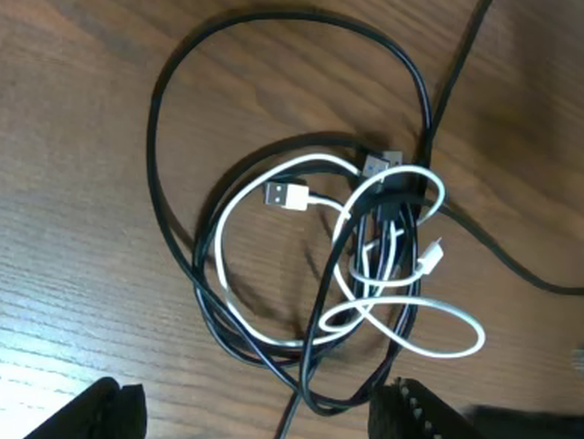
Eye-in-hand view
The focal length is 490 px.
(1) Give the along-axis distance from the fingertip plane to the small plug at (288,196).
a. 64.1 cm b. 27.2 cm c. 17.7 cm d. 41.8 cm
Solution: c.
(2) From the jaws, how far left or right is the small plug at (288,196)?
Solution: right by 1.6 cm
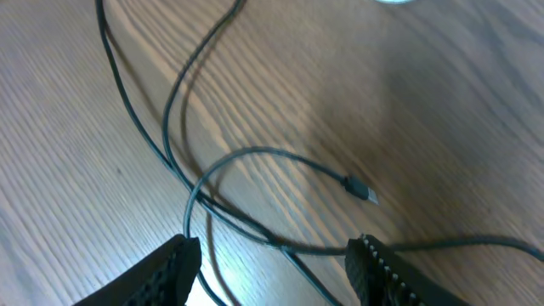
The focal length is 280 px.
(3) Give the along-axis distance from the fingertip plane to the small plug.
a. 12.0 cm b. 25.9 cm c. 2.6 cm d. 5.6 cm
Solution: a.
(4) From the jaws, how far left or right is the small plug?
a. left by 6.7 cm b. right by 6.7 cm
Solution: b.
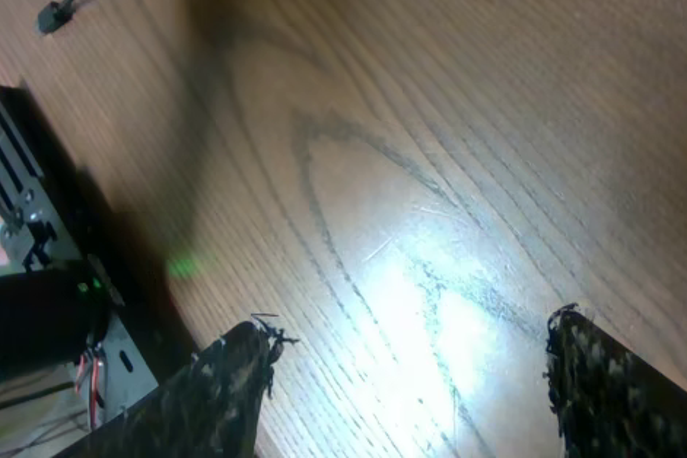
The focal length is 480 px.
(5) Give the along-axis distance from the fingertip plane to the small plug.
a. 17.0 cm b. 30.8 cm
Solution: b.
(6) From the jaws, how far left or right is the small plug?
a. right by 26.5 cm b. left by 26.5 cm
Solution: b.
